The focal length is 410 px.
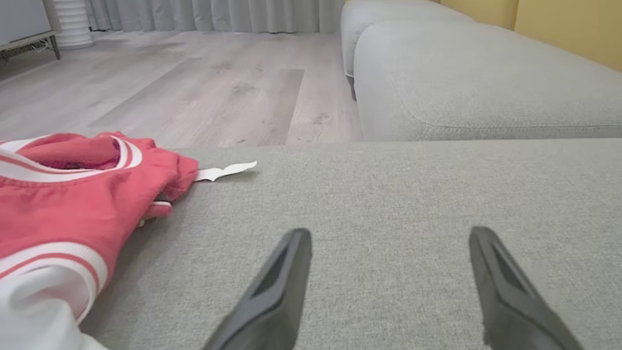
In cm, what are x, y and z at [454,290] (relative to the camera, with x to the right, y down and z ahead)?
(7.8, 6.4, 21.1)

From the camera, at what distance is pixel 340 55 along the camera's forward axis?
2726 millimetres

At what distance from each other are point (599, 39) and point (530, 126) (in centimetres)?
64.0

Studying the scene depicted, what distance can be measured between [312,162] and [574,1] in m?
1.152

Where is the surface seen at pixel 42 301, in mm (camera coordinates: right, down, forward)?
(-114, 55, 190)

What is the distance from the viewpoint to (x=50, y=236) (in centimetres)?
21.0

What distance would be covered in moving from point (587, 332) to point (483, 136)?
45.2 centimetres

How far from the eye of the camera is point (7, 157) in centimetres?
24.9

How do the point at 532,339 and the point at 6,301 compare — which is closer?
the point at 532,339

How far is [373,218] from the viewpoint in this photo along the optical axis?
281 millimetres

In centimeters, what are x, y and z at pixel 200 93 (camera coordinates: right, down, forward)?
(-48.4, -36.3, 198.1)

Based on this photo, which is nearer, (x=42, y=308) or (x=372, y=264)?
(x=42, y=308)

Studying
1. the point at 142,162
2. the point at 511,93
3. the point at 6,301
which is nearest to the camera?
the point at 6,301

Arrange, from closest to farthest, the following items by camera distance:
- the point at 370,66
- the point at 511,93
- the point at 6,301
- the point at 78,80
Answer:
1. the point at 6,301
2. the point at 511,93
3. the point at 370,66
4. the point at 78,80

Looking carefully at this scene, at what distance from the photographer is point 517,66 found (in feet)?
2.469

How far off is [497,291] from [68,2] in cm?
337.4

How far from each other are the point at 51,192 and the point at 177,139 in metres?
1.275

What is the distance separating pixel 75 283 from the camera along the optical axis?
196 mm

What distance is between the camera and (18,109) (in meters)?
1.851

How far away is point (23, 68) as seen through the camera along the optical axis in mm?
2526

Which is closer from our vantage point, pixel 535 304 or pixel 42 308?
pixel 535 304

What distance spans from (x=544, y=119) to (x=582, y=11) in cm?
72.1

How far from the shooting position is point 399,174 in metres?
0.342
